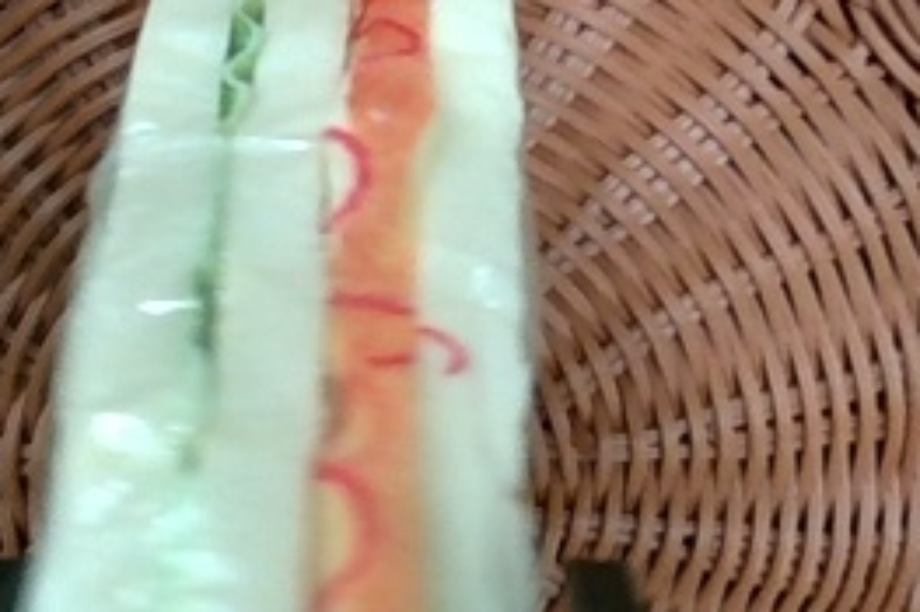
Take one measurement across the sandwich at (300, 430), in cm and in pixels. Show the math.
Real span: about 4.8 cm
Edge pixels: (54, 430), (526, 430)
Span in the image = 526 - 54 = 472 px
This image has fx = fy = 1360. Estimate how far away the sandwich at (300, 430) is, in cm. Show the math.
Distance from the camera = focal length * real span / span in the image = 1360 * 4.8 / 472 = 13.8 cm
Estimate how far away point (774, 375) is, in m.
0.23
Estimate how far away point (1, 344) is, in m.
0.23
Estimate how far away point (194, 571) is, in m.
0.12
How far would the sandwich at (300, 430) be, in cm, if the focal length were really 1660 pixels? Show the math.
Distance from the camera = focal length * real span / span in the image = 1660 * 4.8 / 472 = 16.9 cm
